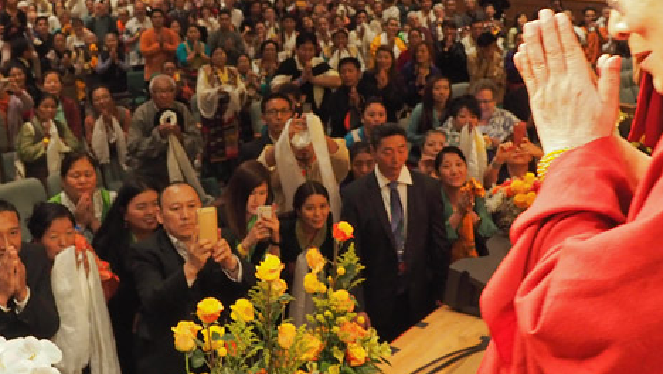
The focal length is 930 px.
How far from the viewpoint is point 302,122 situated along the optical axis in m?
5.64

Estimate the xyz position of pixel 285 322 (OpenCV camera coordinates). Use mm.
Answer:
(-113, 332, 2309)

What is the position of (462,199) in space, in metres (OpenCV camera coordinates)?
(0.66, 0.06, 4.72)

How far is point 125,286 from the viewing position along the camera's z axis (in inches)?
150

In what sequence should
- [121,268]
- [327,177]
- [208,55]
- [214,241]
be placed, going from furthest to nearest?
[208,55]
[327,177]
[121,268]
[214,241]

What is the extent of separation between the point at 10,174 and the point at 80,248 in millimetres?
2973

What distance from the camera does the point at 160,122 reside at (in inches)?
244

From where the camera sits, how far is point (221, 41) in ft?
33.1

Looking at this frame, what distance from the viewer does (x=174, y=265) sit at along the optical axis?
12.2 feet

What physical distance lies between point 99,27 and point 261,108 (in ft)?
16.5

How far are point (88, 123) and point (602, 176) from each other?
19.4 ft

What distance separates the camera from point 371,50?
10338mm

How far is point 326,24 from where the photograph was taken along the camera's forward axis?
10.8 m

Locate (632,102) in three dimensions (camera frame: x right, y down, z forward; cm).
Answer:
(277, -78, 862)

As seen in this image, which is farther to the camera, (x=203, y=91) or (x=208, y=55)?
(x=208, y=55)

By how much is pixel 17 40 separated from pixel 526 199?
6795 millimetres

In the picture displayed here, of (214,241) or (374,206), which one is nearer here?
(214,241)

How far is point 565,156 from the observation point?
44.3 inches

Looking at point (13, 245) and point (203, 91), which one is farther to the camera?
point (203, 91)

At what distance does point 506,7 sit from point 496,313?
14235 mm

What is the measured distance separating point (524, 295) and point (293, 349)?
1276mm

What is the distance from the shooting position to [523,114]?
740 centimetres

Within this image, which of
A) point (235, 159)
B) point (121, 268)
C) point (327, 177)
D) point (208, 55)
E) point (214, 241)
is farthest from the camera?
point (208, 55)
